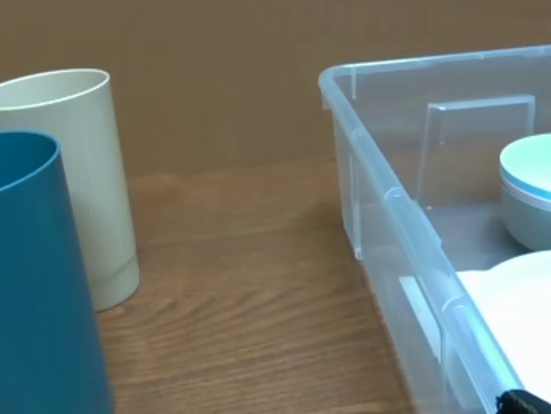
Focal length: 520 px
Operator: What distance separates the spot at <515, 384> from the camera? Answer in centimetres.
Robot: 13.6 centimetres
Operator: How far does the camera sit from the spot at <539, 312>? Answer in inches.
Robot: 12.8 inches
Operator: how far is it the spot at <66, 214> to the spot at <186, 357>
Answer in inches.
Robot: 5.8 inches
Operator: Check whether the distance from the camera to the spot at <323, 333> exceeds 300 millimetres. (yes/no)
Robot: Yes
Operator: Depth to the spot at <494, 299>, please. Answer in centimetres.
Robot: 32.4 centimetres
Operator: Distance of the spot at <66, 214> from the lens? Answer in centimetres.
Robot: 23.7 centimetres
